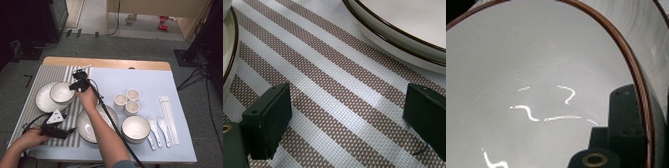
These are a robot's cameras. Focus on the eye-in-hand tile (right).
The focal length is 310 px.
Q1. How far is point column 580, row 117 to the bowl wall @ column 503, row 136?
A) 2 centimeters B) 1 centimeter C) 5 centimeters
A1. C

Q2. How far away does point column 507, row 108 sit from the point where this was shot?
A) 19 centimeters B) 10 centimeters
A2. A

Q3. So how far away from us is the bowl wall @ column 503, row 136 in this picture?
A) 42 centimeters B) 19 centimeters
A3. B

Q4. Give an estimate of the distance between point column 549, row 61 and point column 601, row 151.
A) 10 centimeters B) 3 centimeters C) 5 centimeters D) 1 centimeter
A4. A

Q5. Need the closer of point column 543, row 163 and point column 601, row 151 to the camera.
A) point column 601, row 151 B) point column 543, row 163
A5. A

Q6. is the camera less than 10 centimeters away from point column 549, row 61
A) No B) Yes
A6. A

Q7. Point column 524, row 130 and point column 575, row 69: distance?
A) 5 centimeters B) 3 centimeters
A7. A

